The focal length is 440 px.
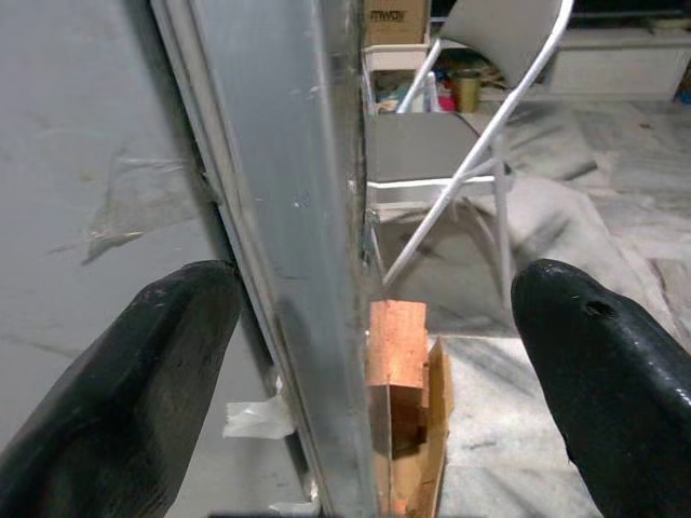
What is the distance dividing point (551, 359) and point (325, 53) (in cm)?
8.0

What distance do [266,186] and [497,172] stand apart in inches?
31.73

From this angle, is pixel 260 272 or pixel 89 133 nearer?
pixel 89 133

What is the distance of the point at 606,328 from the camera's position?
0.069m

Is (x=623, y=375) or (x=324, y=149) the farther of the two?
(x=324, y=149)

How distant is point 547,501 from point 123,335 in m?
0.917

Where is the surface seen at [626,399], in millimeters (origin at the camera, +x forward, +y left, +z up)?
(64, -40, -21)

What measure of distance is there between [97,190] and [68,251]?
1.03 inches

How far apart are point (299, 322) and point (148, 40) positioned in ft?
0.312

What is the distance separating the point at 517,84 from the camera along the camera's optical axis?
75.8 cm

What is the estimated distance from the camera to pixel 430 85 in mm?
1035

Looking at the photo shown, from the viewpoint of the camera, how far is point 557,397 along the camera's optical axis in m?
0.081

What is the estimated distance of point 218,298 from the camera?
91mm

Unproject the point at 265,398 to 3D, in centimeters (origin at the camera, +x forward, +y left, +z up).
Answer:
(19.2, 3.8, -6.2)

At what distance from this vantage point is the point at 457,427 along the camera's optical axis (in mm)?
868

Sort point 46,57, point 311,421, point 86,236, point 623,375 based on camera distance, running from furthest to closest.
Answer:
point 311,421 → point 86,236 → point 46,57 → point 623,375

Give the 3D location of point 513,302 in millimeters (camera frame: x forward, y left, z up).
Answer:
(102, -38, -10)

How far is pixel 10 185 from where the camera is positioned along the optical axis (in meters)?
0.117

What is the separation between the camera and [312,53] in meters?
0.097

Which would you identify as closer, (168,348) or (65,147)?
(168,348)

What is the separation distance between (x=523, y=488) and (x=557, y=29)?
0.794 meters

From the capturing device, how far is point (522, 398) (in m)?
0.898

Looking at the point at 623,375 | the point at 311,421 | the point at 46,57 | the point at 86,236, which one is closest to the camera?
the point at 623,375
